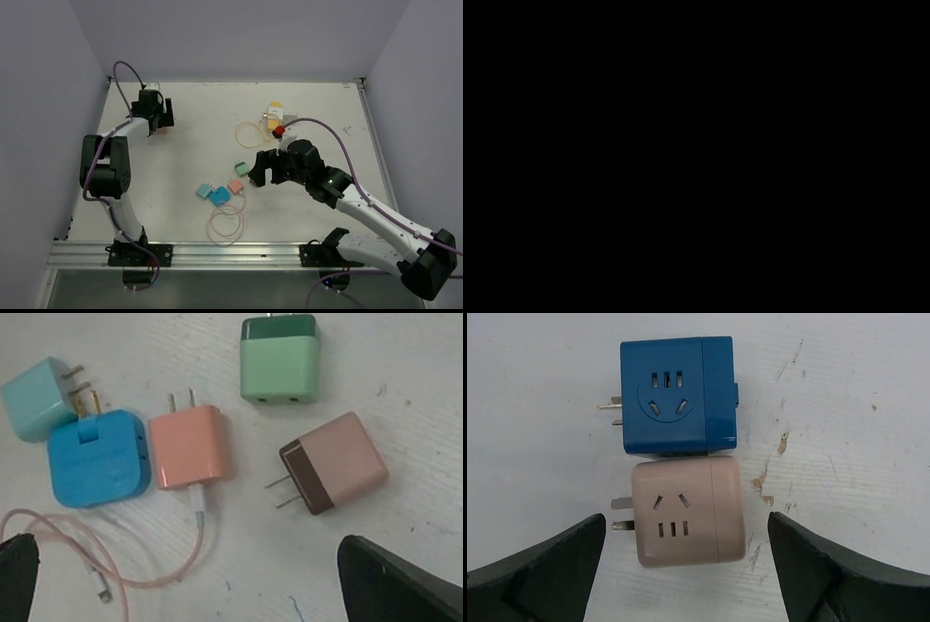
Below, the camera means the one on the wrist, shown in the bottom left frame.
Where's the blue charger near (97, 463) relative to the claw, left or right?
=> left
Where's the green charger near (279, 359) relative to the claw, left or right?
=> right
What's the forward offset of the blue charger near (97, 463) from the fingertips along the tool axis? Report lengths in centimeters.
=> 14.1 centimeters
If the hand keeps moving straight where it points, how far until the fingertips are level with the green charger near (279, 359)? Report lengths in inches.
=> 6.0 inches
